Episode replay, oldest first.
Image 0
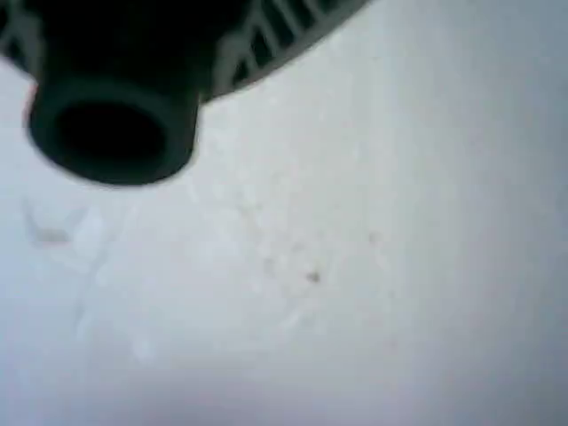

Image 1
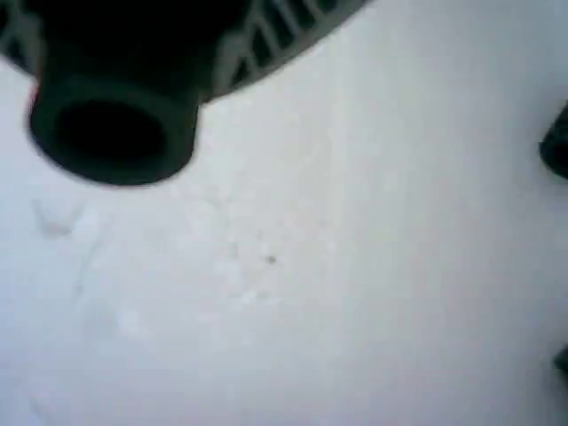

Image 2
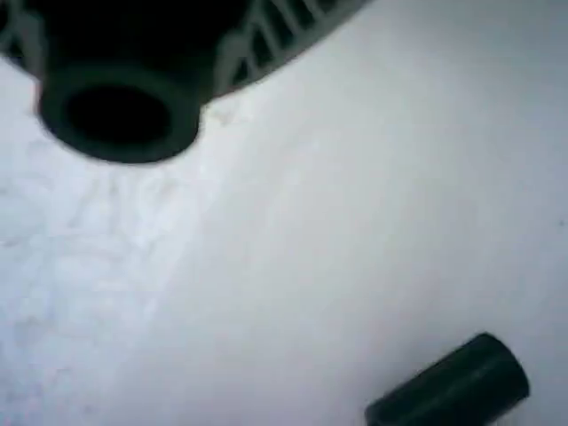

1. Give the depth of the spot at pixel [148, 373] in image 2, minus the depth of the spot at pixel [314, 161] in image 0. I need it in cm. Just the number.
6.0
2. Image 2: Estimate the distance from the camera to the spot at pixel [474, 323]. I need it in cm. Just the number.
25.3
